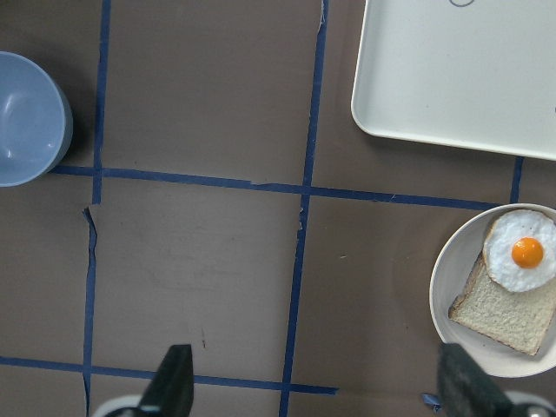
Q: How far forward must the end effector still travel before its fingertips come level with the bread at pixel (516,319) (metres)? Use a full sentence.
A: The bread at pixel (516,319) lies ahead of the gripper tips, along the gripper axis, by 0.291 metres.
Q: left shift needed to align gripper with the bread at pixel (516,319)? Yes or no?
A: no
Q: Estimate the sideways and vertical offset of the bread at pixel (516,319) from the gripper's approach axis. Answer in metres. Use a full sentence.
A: To center the bread at pixel (516,319) on the tool axis, the gripper moves 0.255 metres to the right and 0.100 metres down.
